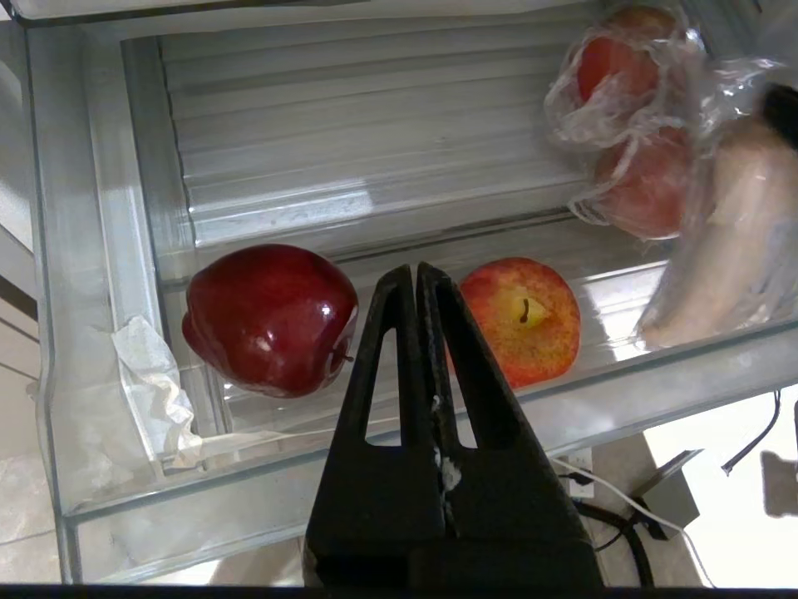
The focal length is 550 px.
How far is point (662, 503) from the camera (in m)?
1.175
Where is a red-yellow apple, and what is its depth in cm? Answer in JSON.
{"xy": [524, 321], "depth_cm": 27.5}
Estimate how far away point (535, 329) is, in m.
0.275
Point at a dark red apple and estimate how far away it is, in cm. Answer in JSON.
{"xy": [268, 319], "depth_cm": 25.6}
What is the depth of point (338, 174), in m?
0.368
